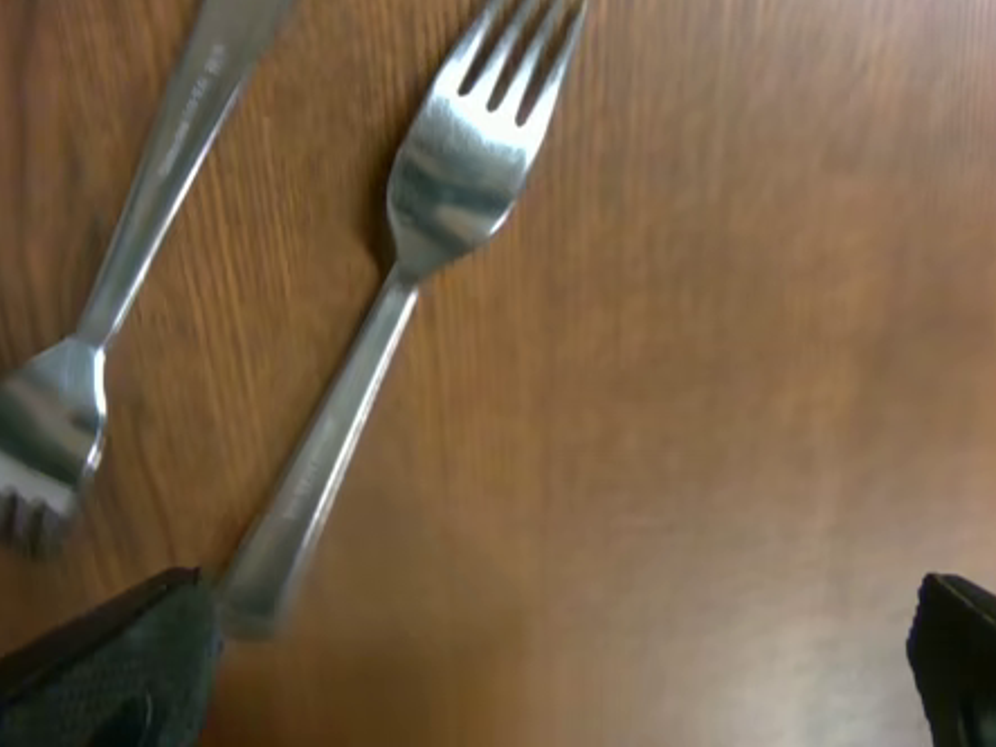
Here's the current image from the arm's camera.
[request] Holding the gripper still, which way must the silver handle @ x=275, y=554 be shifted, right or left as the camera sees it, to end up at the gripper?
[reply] right
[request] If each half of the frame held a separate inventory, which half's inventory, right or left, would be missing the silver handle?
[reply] right
